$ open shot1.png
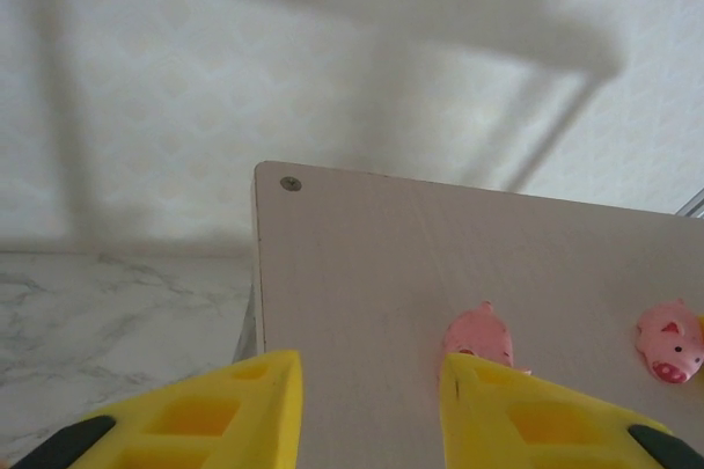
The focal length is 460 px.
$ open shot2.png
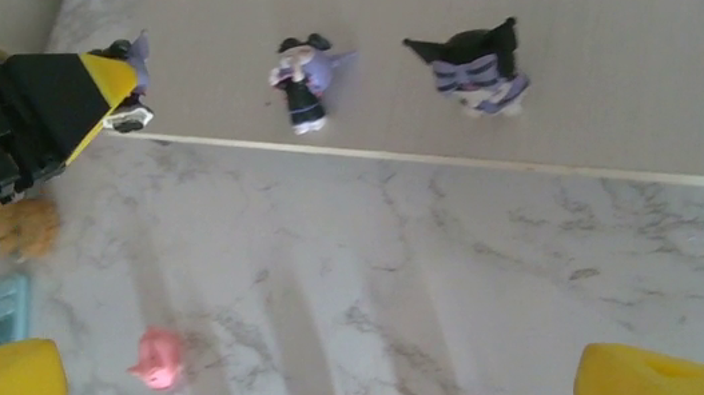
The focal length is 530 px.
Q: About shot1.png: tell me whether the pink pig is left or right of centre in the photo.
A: Right.
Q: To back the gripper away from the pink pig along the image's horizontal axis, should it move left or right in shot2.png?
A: Right.
